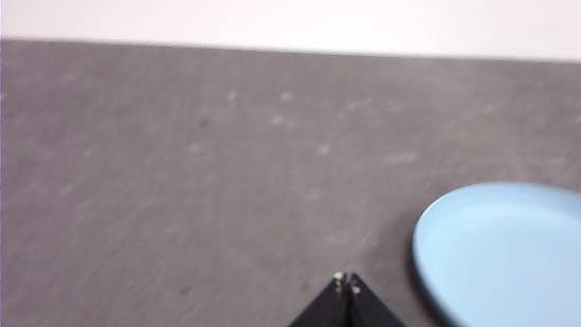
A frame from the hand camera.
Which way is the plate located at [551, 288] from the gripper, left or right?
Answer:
For the plate located at [551, 288], it's right.
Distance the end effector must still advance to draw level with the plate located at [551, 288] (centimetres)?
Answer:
Still 17.2 cm.
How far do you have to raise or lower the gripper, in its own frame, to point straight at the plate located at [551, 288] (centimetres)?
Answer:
Move 10.5 cm down.
